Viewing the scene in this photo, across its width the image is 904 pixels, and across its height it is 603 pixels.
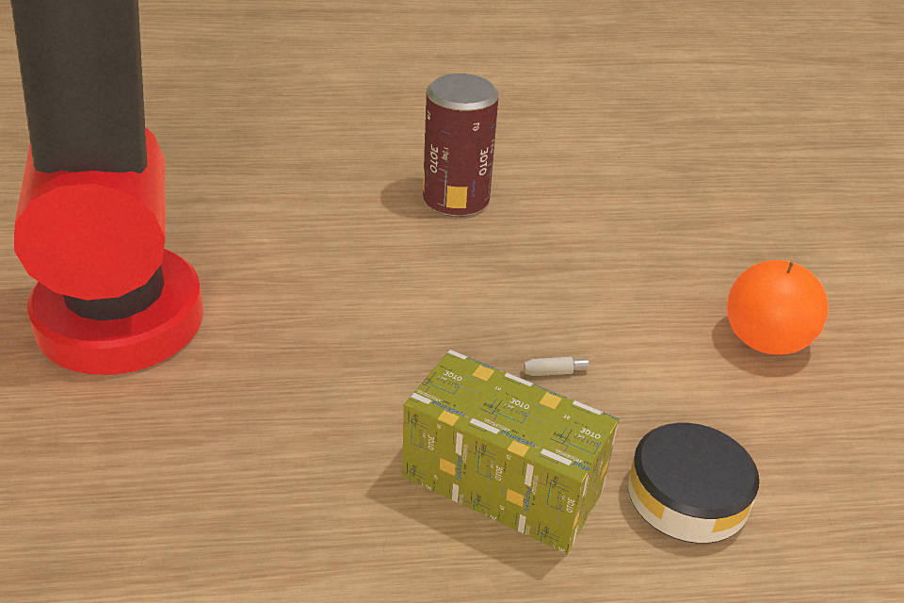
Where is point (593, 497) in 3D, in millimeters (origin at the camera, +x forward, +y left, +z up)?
(662, -96, -133)

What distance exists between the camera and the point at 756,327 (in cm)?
77.3

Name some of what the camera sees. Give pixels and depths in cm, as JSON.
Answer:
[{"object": "plug", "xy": [555, 366], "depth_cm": 76.8}, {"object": "box", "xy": [508, 448], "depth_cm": 61.6}]

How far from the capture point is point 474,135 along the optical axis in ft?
2.891

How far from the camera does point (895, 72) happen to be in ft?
4.050

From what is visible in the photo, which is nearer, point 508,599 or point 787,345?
point 508,599

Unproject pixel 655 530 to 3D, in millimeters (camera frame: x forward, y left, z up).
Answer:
(664, -139, -156)

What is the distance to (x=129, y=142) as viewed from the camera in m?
0.675

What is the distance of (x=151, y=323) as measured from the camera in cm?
75.0

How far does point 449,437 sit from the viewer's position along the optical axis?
638 millimetres

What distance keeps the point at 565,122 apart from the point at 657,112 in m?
0.115

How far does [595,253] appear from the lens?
0.905 m

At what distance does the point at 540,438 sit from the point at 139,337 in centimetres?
32.1

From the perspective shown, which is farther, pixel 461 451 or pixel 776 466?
pixel 776 466

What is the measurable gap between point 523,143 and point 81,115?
0.525 m

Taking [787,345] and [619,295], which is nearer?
[787,345]

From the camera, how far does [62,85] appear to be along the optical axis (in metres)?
0.625

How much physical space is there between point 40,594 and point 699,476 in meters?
0.430
